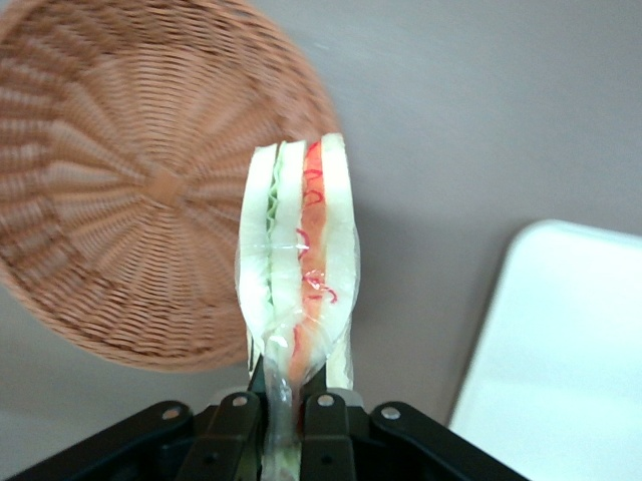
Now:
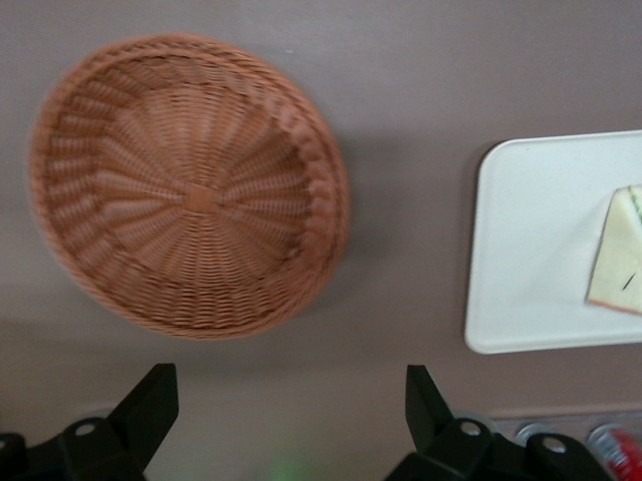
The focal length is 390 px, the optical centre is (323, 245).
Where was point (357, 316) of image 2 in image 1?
hidden
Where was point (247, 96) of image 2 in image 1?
[256, 81]
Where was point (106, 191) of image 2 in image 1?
[58, 147]
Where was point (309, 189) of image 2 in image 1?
hidden
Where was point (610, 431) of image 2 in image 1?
out of view
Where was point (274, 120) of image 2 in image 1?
[280, 119]
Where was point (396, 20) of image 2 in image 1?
[454, 45]
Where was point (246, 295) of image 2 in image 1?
[187, 320]
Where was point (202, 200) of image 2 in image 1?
[168, 189]
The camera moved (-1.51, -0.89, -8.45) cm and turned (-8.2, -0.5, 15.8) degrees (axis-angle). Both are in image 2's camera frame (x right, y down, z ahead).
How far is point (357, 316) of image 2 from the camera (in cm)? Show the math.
In image 1: hidden, so can't triangulate
Depth ≈ 47.7 cm
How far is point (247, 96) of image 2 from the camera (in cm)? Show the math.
In image 1: (256, 81)
Lens distortion: small
Corrected for the turn = (256, 81) rotated by (8.2, 0.5, -15.8) degrees = (202, 38)
Disparity in y = 38 − 96 = -58 px
Pixels from centre = 38 − 245 = -207 px
Depth = (focal length × move down − pixels from centre × move ahead) / disparity = (390 × (-0.89) − (-207) × (-8.45)) / (-58) = (-347.1 − 1749.15) / (-58) = -2096.25 / (-58) = 36.1 cm
